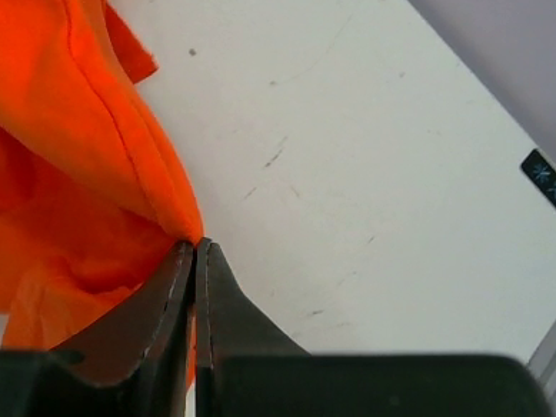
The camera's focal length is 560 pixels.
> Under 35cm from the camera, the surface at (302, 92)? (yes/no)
No
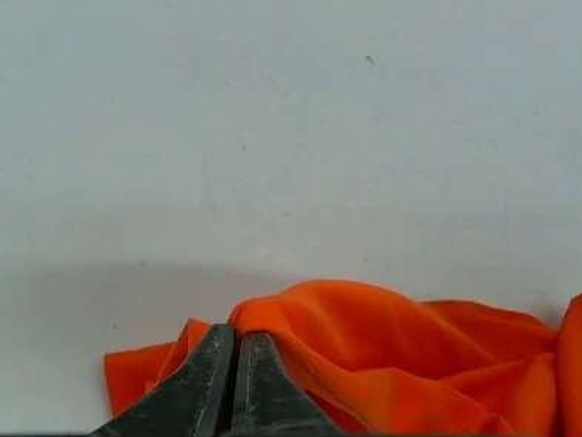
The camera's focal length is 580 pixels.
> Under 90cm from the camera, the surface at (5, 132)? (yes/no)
Yes
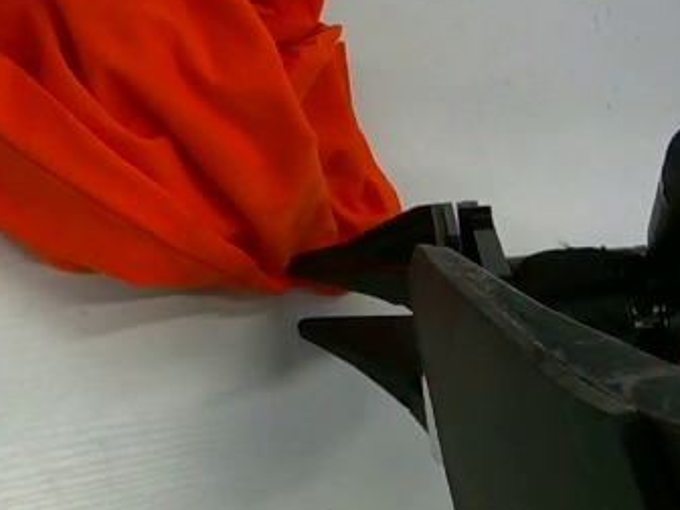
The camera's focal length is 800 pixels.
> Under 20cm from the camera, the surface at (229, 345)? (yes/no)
No
